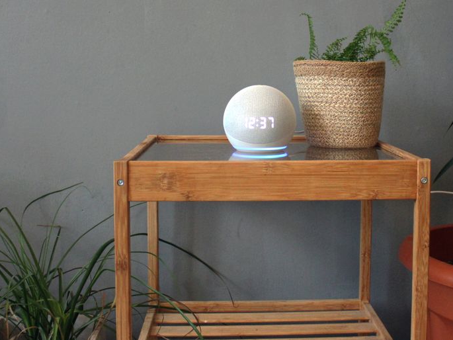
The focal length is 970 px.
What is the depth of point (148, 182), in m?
1.193
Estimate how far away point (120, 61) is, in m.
1.563
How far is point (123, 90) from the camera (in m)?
1.571
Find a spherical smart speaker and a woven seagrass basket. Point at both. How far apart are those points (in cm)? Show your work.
Spherical smart speaker: pixel (259, 120), depth ≈ 130.7 cm
Woven seagrass basket: pixel (341, 102), depth ≈ 136.1 cm
Offset across the image ≈ 11.8 cm
Depth offset = 136.1 - 130.7 = 5.4 cm
Total distance = √(offset across the image² + depth offset²) = √(11.8² + 5.4²) = 13.0 cm
